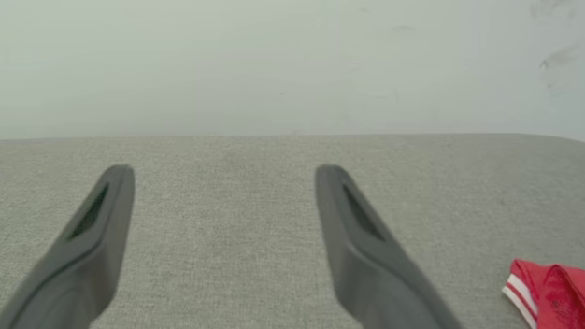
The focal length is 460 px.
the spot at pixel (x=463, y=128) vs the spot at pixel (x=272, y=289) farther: spot at pixel (x=463, y=128)
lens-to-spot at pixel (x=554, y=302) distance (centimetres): 29.9
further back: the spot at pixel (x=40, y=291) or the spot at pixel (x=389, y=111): spot at pixel (x=389, y=111)
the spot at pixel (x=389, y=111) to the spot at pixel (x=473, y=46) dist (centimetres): 14.1
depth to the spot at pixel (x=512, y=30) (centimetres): 65.4
